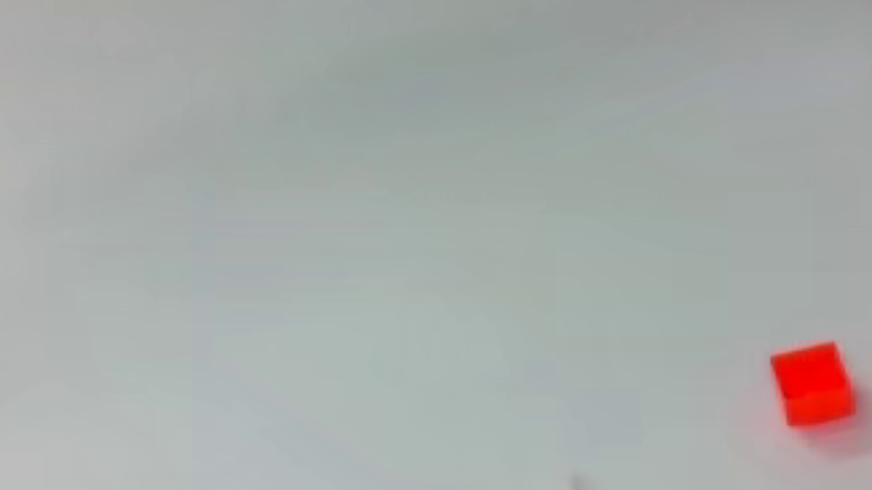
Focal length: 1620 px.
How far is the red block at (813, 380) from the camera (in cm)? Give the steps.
Real span ~ 1.8 cm
Endpoints: (805, 348), (824, 420)
Apparent span = sqrt((824 - 805)**2 + (420 - 348)**2) = 74 px
Depth = focal length * real span / apparent span = 1620 * 1.8 / 74 = 39.4 cm
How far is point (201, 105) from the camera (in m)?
0.560
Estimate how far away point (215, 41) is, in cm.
58.5
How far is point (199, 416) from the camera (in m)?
0.453
